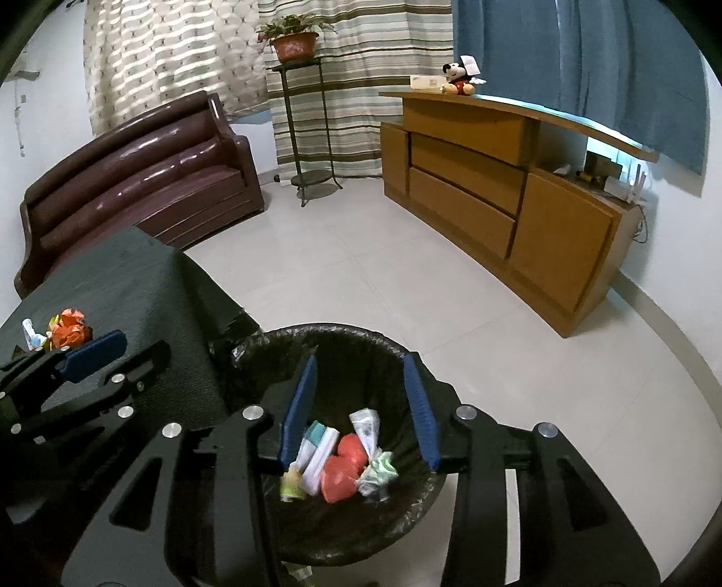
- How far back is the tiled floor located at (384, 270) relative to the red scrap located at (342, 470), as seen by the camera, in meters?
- ~0.867 m
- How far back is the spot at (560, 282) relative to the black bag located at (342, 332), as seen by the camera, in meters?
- ~0.406 m
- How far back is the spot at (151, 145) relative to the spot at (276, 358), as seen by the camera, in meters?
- ~1.017 m
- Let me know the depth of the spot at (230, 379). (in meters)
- ~0.249 m
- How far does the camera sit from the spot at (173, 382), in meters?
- ~0.169 m
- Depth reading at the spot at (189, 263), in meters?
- ~0.274 m
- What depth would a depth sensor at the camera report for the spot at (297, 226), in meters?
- ~1.443 m
